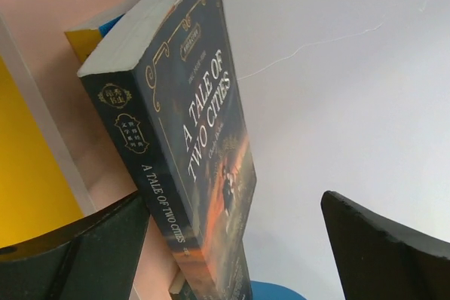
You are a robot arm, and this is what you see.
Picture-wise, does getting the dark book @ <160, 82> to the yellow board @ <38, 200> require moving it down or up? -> down
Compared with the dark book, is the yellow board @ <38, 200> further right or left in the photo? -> left
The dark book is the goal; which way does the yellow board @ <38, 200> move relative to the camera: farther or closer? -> closer
